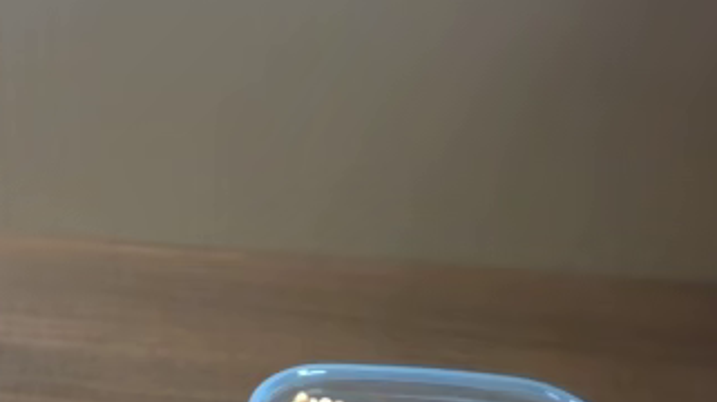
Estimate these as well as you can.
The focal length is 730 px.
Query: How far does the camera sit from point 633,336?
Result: Roughly 22.4 inches from the viewpoint.
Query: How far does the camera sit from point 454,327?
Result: Roughly 21.5 inches from the viewpoint.
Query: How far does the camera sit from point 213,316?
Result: Roughly 20.2 inches from the viewpoint.
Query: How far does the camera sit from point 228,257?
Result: Roughly 23.9 inches from the viewpoint.
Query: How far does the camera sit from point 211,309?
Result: Roughly 20.6 inches from the viewpoint.
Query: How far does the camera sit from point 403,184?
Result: Roughly 24.6 inches from the viewpoint.
